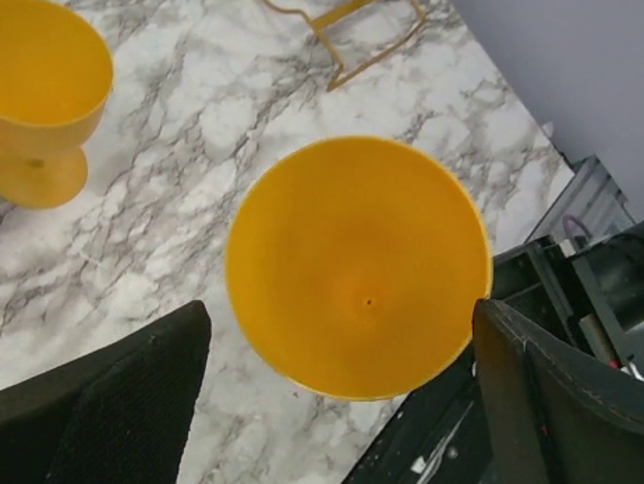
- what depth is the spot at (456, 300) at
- approx. 185 millimetres
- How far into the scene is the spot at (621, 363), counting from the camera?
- approx. 293 millimetres
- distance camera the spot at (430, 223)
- approx. 190 millimetres
